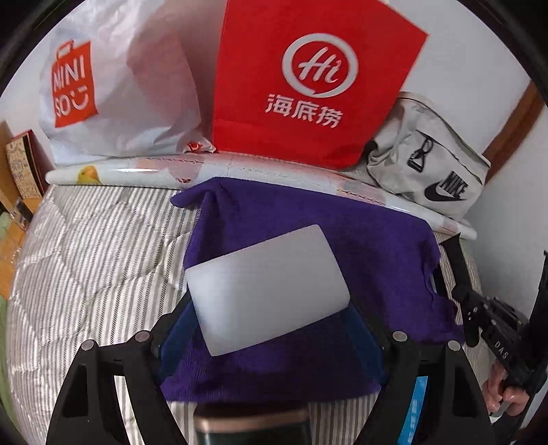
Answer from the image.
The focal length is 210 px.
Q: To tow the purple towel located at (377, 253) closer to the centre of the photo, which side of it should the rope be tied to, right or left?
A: Left
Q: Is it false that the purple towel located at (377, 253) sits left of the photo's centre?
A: Yes
